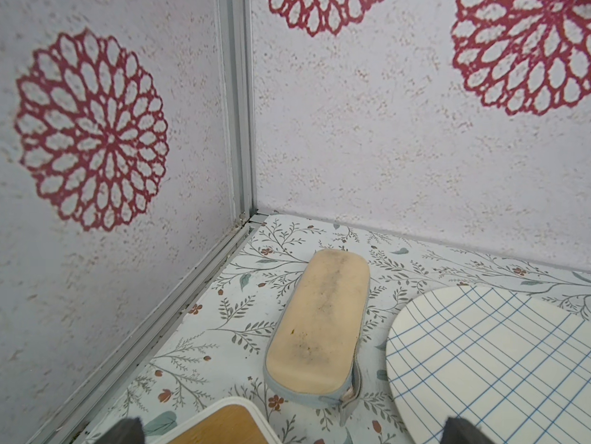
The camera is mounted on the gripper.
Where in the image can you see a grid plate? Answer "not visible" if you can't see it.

(x=556, y=389)

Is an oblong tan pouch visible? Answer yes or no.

yes

